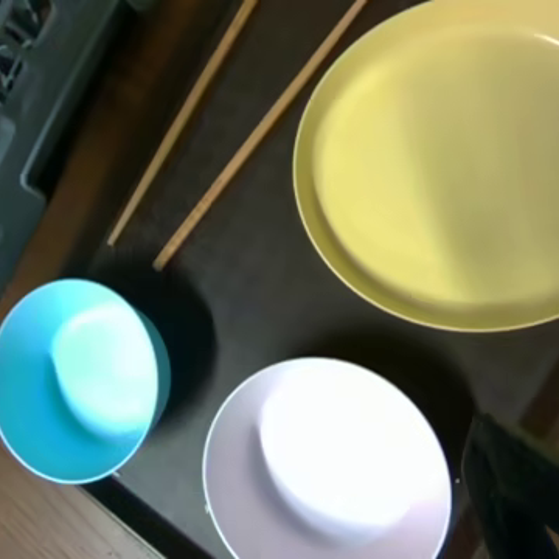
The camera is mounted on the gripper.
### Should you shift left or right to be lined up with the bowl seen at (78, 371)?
left

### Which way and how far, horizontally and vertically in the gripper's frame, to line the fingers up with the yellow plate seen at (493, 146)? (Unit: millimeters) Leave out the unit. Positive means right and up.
[157, 22]

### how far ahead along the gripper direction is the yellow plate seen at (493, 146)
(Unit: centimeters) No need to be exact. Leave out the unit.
21

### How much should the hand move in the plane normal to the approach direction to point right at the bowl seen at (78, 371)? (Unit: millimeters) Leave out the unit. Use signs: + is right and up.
[-90, -133]

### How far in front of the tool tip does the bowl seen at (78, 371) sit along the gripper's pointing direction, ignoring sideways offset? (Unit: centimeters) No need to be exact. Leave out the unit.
22

